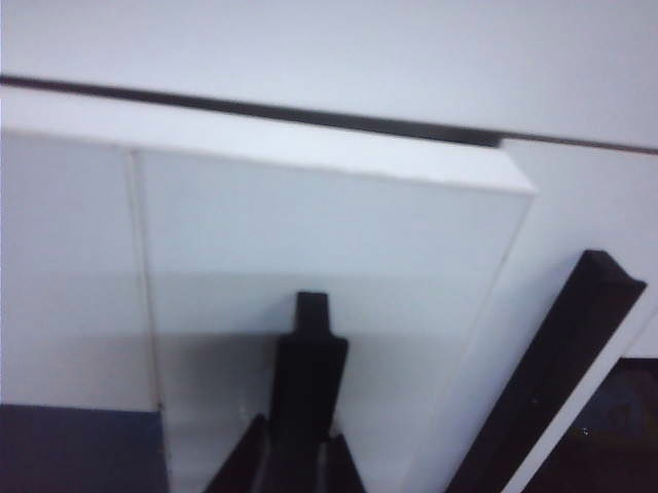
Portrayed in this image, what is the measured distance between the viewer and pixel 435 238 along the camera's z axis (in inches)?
3.42

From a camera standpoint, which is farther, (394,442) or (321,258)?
(394,442)

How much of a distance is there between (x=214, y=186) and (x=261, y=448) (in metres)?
0.048

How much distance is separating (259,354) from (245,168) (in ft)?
0.144

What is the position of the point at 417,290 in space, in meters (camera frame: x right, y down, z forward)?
(0.016, 0.009, 0.094)

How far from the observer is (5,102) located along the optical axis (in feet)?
0.259

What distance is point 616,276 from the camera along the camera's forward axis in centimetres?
10.1

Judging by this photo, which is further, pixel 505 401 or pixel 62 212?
pixel 505 401

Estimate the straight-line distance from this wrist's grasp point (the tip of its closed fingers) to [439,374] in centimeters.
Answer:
3.8

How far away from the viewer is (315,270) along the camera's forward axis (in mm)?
90

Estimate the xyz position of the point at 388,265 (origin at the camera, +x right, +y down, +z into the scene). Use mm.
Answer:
(10, 3, 90)

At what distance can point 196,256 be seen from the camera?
0.087m

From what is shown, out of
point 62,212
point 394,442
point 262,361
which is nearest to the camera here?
point 62,212

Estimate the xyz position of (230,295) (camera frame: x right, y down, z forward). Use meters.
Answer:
(-0.021, 0.009, 0.092)

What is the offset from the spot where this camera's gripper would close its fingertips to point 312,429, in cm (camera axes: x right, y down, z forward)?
(0.4, -0.3, -0.6)

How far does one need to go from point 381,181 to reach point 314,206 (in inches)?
0.50

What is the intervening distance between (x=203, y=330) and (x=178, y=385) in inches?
0.71

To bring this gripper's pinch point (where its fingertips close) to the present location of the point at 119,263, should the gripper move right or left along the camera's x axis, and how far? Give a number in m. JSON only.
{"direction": "left", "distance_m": 0.031}

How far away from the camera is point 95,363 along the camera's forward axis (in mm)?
101

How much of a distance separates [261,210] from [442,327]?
0.156 feet

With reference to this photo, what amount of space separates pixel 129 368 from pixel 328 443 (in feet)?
0.155

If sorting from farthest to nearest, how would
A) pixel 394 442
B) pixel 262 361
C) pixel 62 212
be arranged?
pixel 394 442 > pixel 262 361 > pixel 62 212

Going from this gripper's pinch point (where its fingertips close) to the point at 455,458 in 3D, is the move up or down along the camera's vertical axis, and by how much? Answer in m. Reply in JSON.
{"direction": "down", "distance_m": 0.028}

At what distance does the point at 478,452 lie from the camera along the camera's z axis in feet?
0.458

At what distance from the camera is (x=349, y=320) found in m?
0.098

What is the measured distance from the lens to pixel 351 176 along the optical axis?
0.079m
